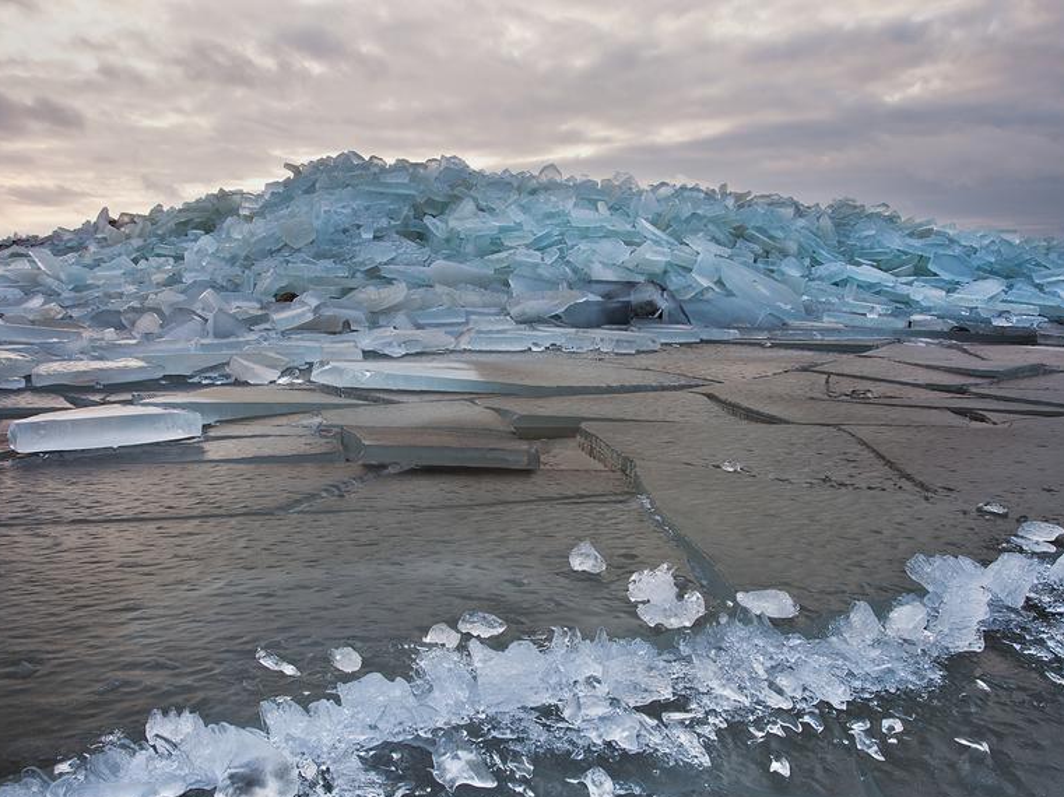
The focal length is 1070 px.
Q: What's the span of the ice chunk at pixel (102, 428) along its longest direction? Give it in m.
A: 0.7
